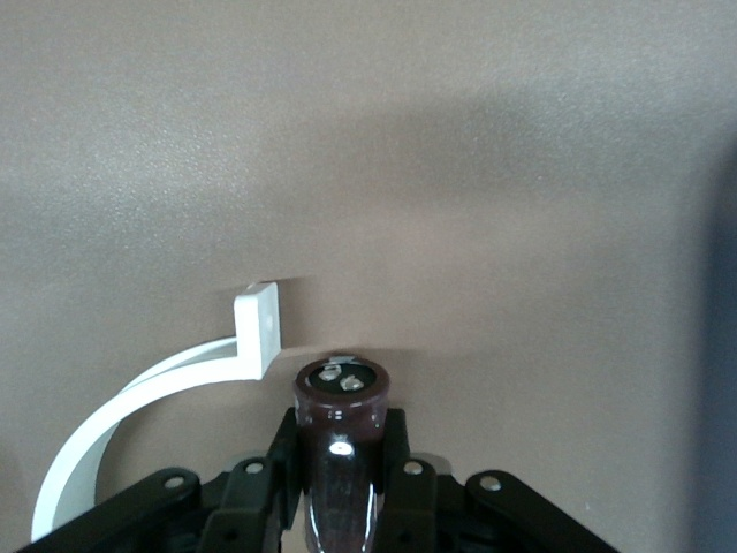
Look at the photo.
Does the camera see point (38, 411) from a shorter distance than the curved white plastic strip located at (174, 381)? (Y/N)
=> N.
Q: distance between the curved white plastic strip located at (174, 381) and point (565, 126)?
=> 14.4 centimeters.
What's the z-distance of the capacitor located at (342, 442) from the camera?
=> 13.1 centimeters.
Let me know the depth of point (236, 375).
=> 13.2 centimeters.
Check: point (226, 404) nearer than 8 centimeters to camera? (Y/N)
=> N.
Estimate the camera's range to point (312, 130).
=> 13.9 centimeters.
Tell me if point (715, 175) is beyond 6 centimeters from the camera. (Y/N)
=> Y.
